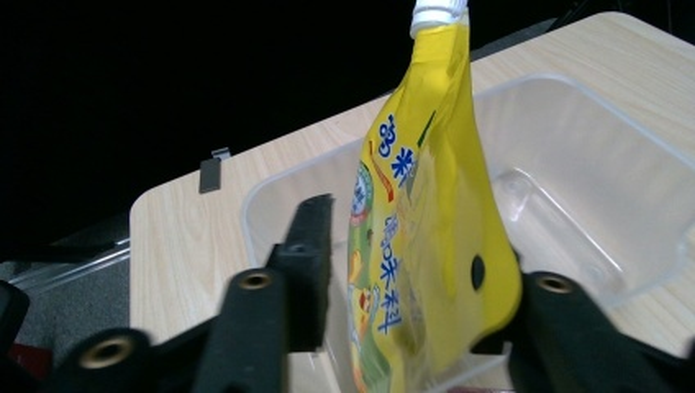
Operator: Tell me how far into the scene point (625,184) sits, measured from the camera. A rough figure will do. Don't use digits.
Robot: Twenty-three centimetres.
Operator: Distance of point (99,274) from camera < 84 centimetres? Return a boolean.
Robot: False
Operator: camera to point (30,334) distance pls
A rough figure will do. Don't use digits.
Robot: One hundred nine centimetres.
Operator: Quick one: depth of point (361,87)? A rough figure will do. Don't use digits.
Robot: Eighty-six centimetres.
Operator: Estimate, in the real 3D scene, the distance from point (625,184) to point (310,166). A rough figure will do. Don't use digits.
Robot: Twenty-one centimetres.
